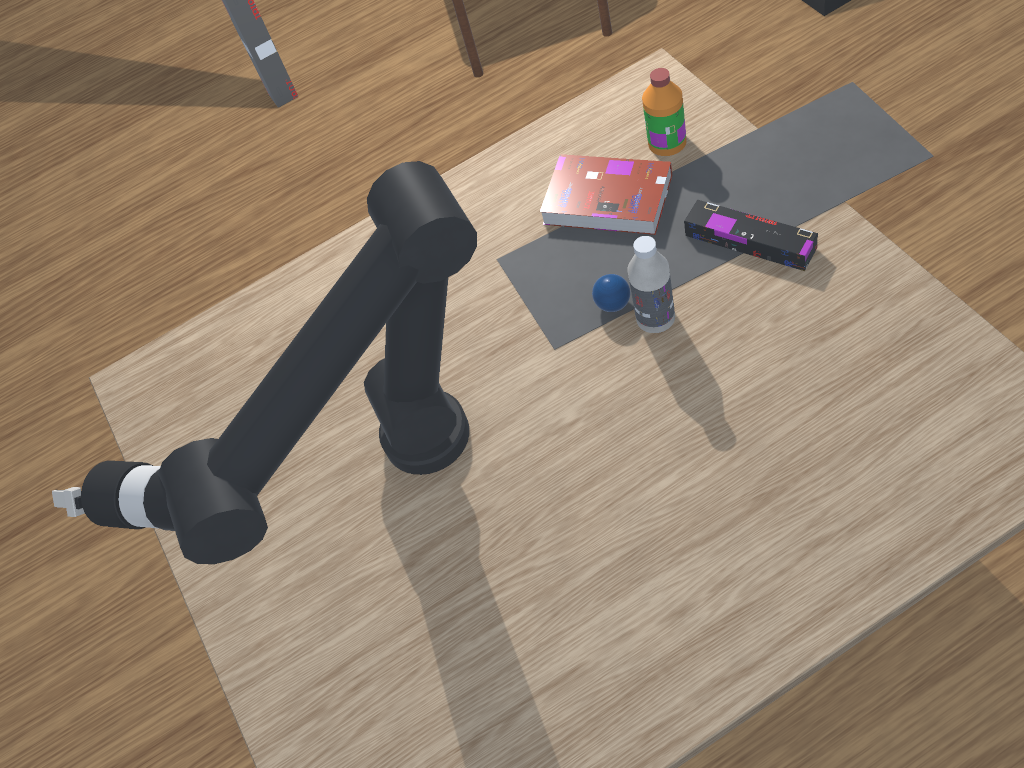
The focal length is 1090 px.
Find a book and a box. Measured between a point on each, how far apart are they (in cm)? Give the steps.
Book: at (607, 194), depth ≈ 173.4 cm
Box: at (751, 235), depth ≈ 162.6 cm
Offset across the image ≈ 22.0 cm
Depth offset = 173.4 - 162.6 = 10.8 cm
Total distance = sqrt(offset across the image^2 + depth offset^2) = sqrt(22.0^2 + 10.8^2) = 24.5 cm
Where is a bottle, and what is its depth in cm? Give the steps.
Position in the image: (664, 114)
Edges: (644, 113), (683, 110)
Size in the image = sqrt((683 - 644)^2 + (113 - 110)^2) = 39 px
Physical size ≈ 6.1 cm
Distance = focal length * physical size / size in the image = 1090 * 6.1 / 39 = 170.5 cm
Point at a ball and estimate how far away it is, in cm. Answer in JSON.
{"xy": [611, 293], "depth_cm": 160.0}
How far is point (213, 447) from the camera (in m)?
1.230
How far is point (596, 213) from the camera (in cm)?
171.7
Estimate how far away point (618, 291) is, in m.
1.600
